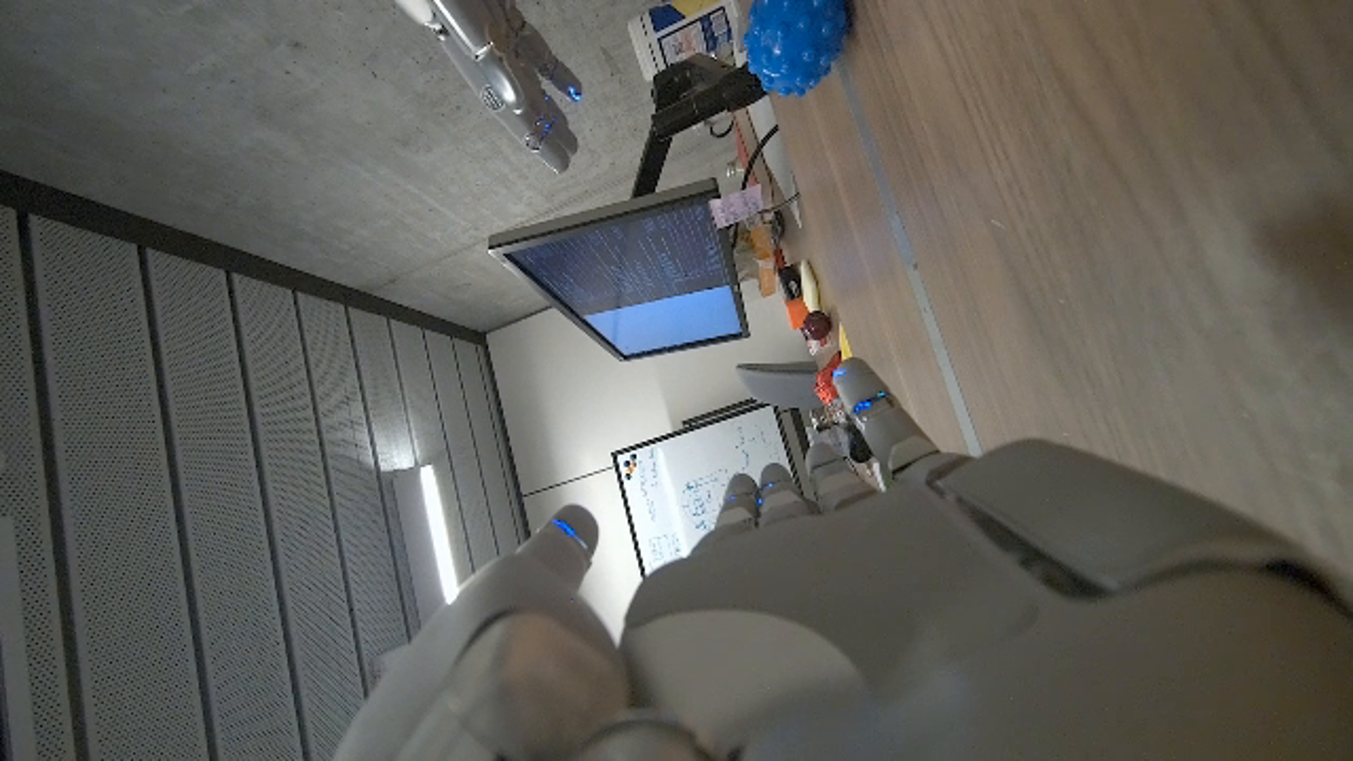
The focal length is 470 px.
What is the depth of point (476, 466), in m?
2.331
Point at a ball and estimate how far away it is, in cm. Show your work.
Location: (798, 41)
Opposite edges: (747, 48), (842, 48)
Span in the image = 842 - 747 = 95 px
Actual span ~ 5.6 cm
Distance from the camera = focal length * actual span / span in the image = 470 * 5.6 / 95 = 27.7 cm
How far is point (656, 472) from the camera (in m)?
2.125
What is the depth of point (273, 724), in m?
1.221
